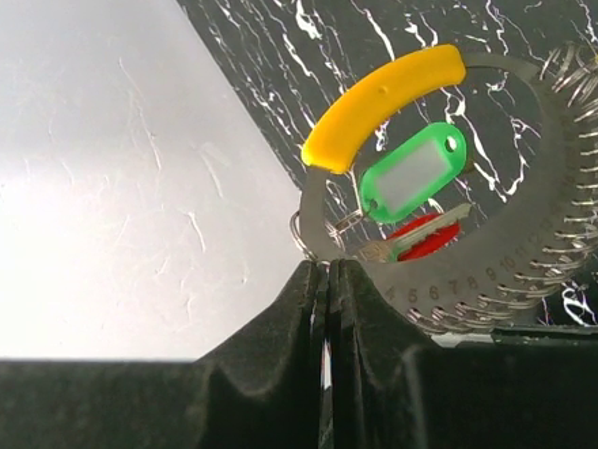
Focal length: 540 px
Depth check: is point <413, 21> in front of point <358, 275> from the camera's point of view? -> no
Please estimate how far point <500, 76> lies from point <79, 229>. Round it. -> roughly 56 cm
What's the distance to point <161, 37> from the camera position? Round it. -> roughly 77 cm
How far apart, point to point, are point <413, 21> and point <129, 249>? Round it. -> roughly 49 cm
Which sits further from the lens, point <129, 249> or point <500, 76>? -> point <129, 249>
What's the camera depth reading for point <242, 211>? Round it. -> roughly 78 cm
Given 140 cm, is point <79, 229> nearer the camera than that? -> yes
How far is point <358, 275> to point <242, 211>? Round it. -> roughly 66 cm
